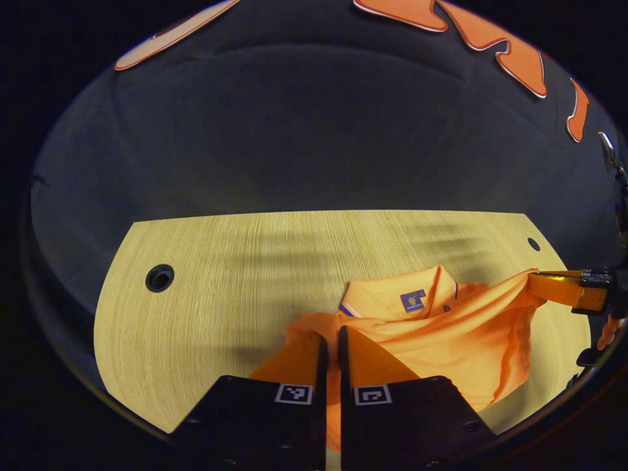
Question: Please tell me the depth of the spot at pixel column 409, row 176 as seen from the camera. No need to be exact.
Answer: Approximately 32 cm

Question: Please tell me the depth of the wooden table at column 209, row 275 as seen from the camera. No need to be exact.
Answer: Approximately 28 cm

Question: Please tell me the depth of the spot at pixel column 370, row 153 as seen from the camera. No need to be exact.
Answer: Approximately 28 cm

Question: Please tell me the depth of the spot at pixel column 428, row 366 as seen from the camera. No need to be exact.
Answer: Approximately 18 cm

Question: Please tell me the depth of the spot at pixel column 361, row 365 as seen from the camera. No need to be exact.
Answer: Approximately 9 cm

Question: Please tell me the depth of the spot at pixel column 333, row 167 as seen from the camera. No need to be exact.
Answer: Approximately 30 cm

